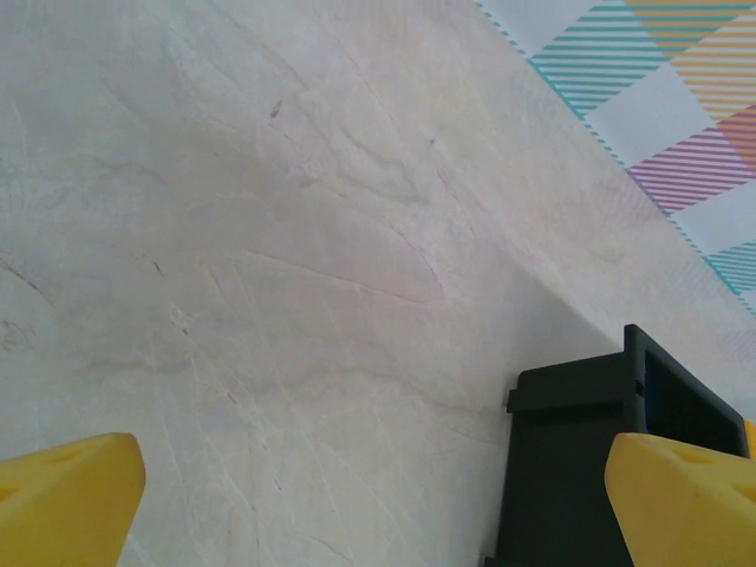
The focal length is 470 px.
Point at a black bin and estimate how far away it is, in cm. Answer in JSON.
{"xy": [568, 408], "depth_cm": 23.7}
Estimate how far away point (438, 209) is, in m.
0.29
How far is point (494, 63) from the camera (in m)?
0.40
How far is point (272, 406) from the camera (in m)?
0.19
